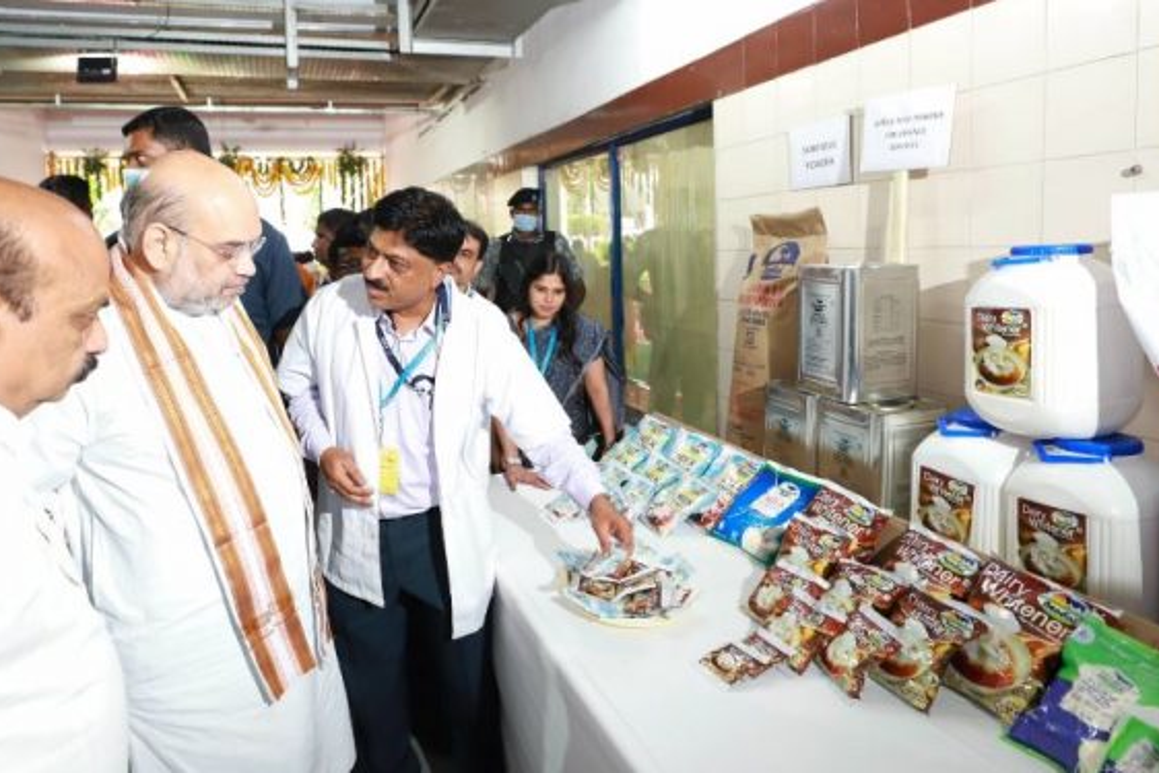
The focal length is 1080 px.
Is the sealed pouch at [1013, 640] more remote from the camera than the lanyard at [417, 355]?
no
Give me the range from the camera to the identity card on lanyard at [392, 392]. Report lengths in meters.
about 2.08 m
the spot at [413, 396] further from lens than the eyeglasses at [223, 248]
yes
